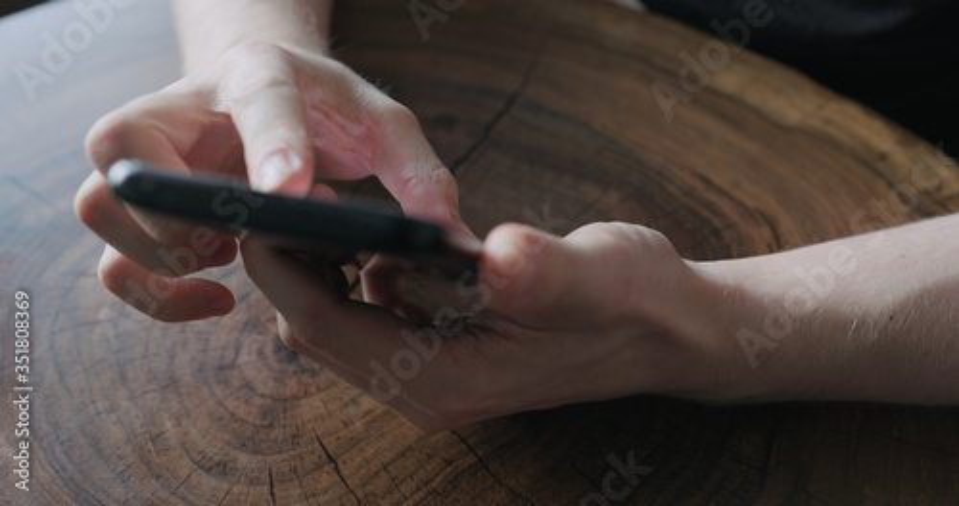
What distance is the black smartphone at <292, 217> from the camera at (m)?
0.495 m
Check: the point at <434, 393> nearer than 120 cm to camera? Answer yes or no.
Yes
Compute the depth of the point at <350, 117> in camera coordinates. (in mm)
672 mm
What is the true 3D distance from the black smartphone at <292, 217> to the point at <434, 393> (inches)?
5.8 in
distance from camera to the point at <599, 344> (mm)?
614 mm
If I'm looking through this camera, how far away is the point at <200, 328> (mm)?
704 mm
